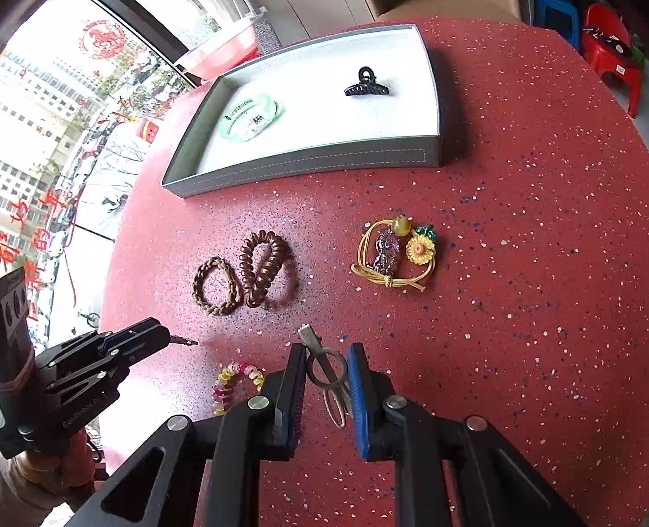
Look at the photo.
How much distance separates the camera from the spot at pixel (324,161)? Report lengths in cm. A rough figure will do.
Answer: The spot at pixel (324,161) is at a depth of 20 cm.
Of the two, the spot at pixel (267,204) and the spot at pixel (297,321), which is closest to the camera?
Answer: Of the spot at pixel (297,321) and the spot at pixel (267,204), the one nearer the lens is the spot at pixel (297,321).
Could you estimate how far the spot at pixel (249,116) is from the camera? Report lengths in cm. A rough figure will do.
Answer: Along the camera's viewing axis, the spot at pixel (249,116) is 28 cm out.
